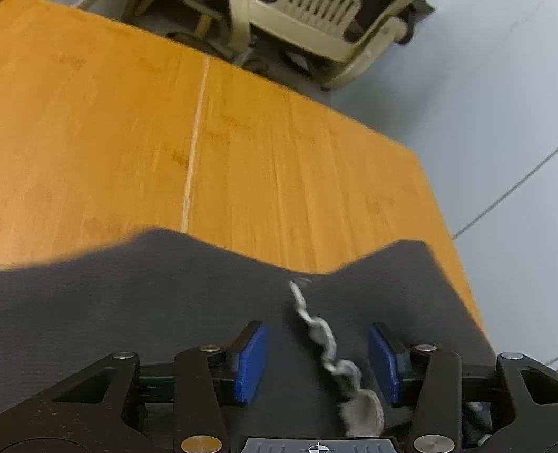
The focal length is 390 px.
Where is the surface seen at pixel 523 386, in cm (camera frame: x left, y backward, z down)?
(-5.3, -6.9, 3.5)

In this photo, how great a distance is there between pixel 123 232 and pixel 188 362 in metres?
0.115

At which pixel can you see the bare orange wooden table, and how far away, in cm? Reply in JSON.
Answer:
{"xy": [105, 141], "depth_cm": 21.5}

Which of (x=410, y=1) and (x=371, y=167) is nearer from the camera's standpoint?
(x=371, y=167)

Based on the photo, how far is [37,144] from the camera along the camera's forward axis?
0.188 m

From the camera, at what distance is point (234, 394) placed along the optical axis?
94 millimetres

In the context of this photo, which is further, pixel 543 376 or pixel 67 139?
pixel 67 139

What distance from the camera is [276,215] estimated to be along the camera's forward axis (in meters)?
0.255

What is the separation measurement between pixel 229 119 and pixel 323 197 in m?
0.093

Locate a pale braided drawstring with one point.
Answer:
[328, 352]

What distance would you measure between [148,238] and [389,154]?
11.44 inches

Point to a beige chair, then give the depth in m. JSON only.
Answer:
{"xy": [316, 4], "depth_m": 0.754}

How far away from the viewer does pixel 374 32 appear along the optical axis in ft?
2.771

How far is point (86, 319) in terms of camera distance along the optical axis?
144 mm

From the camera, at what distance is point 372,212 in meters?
0.319

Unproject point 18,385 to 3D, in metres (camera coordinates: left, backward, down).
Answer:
(0.094, -0.109, 0.055)

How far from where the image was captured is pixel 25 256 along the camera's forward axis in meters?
0.152

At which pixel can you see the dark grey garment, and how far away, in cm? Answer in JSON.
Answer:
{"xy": [52, 325], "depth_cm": 12.9}

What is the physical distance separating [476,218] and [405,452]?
2.905ft

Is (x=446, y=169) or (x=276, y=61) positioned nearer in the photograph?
(x=446, y=169)

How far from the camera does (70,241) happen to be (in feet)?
0.556
